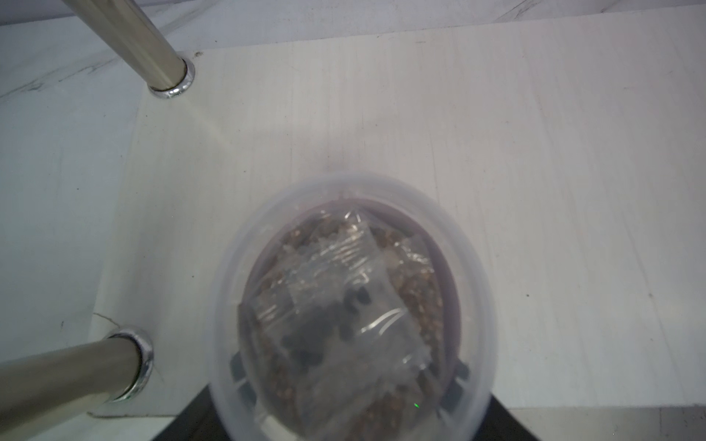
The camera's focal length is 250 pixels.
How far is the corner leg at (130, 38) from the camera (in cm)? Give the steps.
Physical size ~ 2.5 cm
Opposite edges: (116, 53), (150, 19)
Size in the image = sqrt((150 - 116)**2 + (53 - 19)**2) = 48 px
Distance = focal length * physical size / size in the image = 250 * 2.5 / 48 = 13.0 cm
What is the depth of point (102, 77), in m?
0.253
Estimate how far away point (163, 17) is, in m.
0.271
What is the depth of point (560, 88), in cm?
14.3
